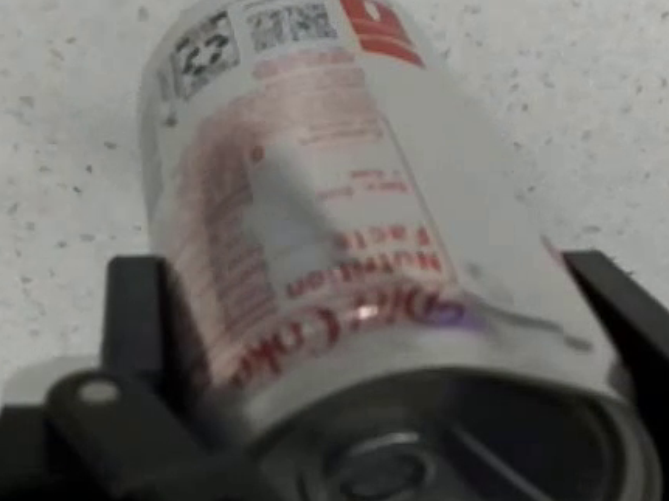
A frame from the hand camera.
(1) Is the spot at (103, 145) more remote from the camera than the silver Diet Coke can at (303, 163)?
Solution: Yes.
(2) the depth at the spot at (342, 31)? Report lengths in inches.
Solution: 7 in.
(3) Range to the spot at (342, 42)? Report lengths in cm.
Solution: 18 cm.
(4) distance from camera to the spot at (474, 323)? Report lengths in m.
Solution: 0.13 m.
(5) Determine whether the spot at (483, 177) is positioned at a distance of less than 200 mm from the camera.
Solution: Yes.
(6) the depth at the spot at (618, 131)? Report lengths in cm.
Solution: 30 cm.
